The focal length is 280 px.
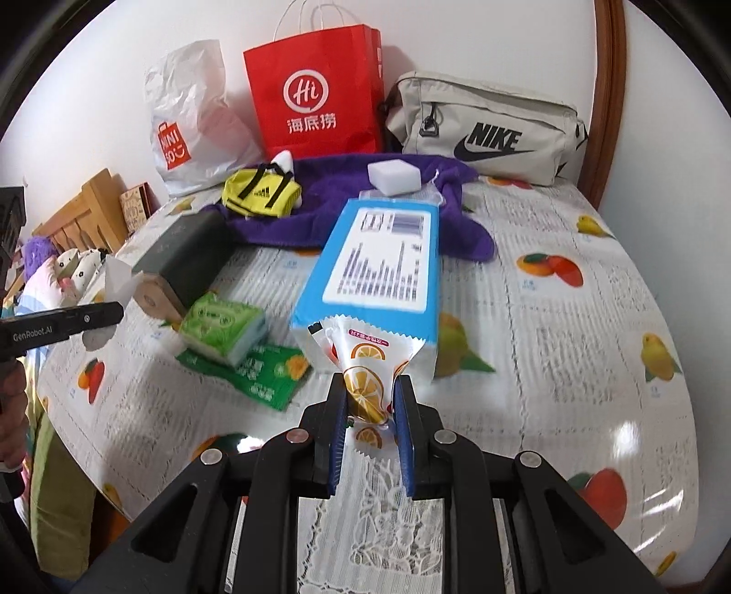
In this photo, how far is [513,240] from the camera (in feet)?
0.990

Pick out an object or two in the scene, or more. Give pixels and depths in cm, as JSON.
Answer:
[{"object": "orange-print sachet", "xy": [366, 370], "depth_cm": 11.3}, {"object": "beige pouch", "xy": [484, 128], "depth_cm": 36.3}, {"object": "blue tissue pack", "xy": [379, 256], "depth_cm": 19.6}]

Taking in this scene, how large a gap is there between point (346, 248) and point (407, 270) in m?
0.051

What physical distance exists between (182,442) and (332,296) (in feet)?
0.550

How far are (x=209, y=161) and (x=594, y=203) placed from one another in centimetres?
86.1

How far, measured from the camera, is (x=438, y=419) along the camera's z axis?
0.088m

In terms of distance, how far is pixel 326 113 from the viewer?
1.322ft

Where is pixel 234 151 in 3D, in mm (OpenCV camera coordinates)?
(-271, -314, 445)

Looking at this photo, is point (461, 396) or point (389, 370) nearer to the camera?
point (389, 370)

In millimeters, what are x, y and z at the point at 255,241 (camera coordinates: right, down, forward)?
(-135, -80, 302)

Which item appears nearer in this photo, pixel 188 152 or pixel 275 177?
pixel 275 177

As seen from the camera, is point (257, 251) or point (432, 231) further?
point (257, 251)

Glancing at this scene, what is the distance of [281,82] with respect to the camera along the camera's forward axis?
359mm

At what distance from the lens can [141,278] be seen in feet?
0.643

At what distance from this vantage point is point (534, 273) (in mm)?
259

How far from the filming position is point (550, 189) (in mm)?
409

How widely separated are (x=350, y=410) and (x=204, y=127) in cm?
54.4

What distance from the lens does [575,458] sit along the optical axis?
0.463 feet
